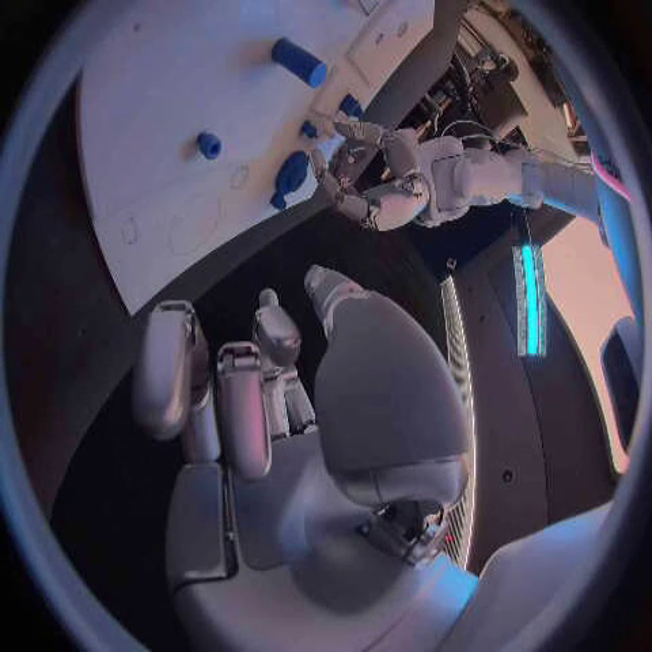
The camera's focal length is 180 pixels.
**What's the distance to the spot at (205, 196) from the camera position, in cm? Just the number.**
13.9

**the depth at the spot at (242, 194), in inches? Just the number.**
7.4

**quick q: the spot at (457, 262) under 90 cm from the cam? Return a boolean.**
False

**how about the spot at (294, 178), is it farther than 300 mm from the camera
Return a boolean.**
False

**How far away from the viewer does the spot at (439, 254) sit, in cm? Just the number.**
227.9

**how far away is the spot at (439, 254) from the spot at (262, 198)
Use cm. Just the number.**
282.5

